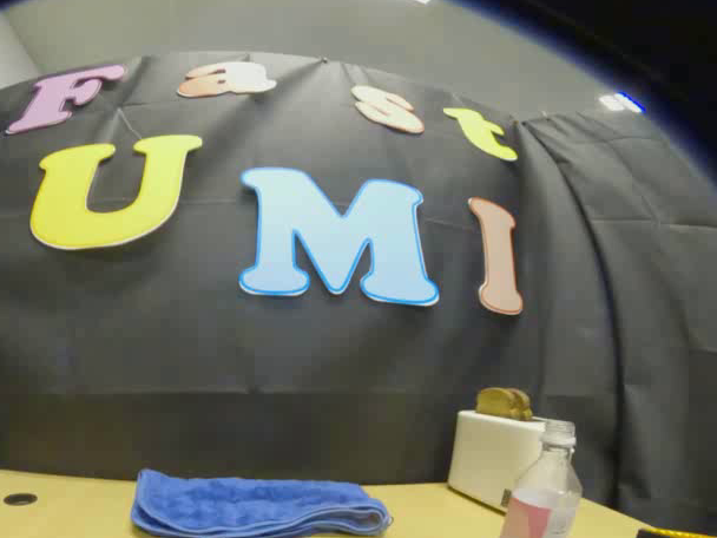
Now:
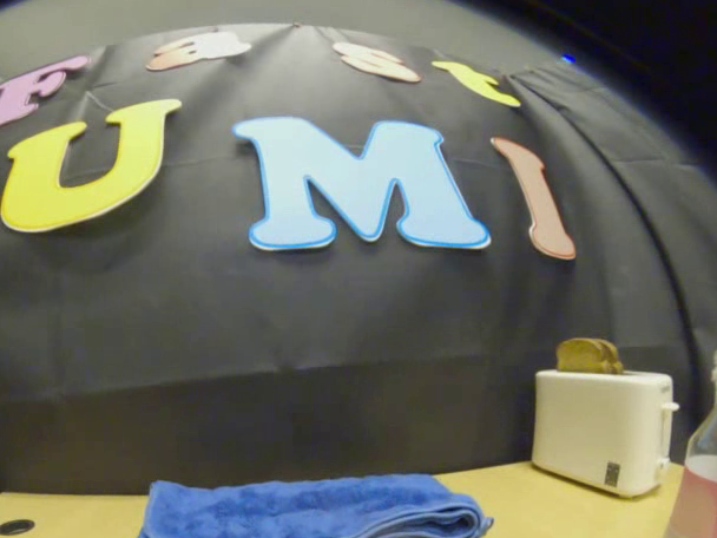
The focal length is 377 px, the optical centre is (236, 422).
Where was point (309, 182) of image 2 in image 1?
[296, 235]
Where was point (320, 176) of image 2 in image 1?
[305, 231]
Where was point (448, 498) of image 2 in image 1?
[364, 500]
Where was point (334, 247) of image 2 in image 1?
[306, 296]
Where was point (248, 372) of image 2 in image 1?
[223, 390]
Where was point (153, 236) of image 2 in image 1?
[162, 266]
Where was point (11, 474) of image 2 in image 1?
[10, 455]
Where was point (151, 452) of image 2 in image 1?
[137, 447]
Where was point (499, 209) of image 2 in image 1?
[456, 268]
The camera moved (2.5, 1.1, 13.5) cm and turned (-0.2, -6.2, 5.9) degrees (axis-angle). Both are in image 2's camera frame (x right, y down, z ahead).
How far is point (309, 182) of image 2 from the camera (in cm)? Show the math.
In image 1: (296, 235)
Lens distortion: too large to triangulate
Depth by eye ≈ 46.0 cm
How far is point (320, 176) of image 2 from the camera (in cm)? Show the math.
In image 1: (305, 231)
Lens distortion: too large to triangulate
Depth by eye ≈ 45.7 cm
